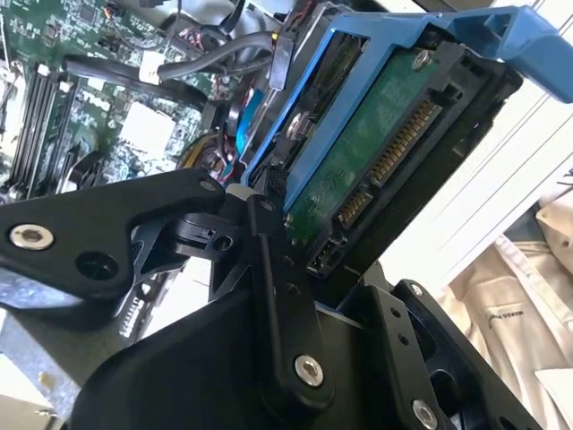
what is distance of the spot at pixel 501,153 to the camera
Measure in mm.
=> Maybe 407 mm.
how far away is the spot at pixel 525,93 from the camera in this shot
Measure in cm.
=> Depth: 37.3 cm.
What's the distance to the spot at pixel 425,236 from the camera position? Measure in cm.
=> Somewhere near 46.5 cm.
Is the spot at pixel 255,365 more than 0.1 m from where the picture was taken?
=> no
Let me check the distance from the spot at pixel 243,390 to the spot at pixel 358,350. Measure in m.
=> About 0.035 m.
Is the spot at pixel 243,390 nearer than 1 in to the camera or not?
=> no
